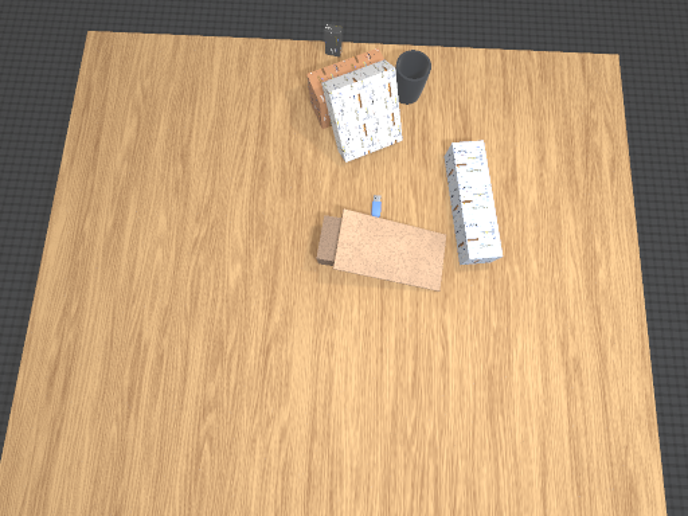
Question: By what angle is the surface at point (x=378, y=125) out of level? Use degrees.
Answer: 58

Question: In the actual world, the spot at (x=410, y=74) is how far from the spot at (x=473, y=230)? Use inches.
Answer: 12.6

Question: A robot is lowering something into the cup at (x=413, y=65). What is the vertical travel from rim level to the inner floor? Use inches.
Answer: 2.6

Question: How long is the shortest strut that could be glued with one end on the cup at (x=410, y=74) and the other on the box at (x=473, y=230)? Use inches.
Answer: 4.5

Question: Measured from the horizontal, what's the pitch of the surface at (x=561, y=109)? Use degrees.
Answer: 0

